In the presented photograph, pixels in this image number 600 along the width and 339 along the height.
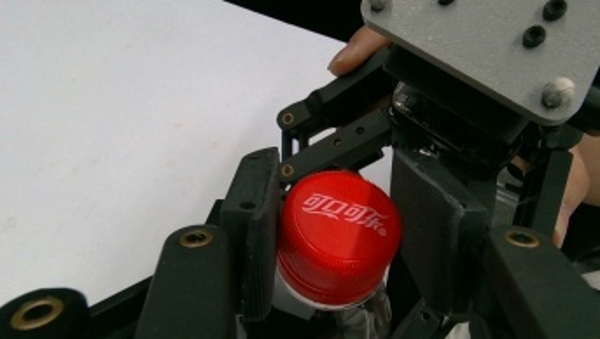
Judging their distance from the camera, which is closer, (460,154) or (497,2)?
(497,2)

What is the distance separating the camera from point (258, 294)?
0.263 feet

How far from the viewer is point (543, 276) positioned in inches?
2.32

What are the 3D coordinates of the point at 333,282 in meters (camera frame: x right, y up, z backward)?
(0.008, -0.028, -0.095)

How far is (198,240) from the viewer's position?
74mm

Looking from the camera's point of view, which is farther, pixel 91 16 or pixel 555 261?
pixel 91 16

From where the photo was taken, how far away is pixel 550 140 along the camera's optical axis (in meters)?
0.12

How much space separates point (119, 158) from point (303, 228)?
28.1 cm

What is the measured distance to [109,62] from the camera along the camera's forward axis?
1.315 ft

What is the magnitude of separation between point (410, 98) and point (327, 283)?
0.08 m

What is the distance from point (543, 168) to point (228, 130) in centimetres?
29.5

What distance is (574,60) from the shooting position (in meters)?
0.08

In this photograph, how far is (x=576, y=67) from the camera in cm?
7.9

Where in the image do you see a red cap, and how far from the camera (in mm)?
(340, 233), 96 mm

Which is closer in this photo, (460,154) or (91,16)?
(460,154)

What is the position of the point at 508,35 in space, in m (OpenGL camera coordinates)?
(0.047, 0.030, -0.085)

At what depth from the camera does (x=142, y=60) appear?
41.4 cm

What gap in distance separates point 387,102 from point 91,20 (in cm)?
41.3
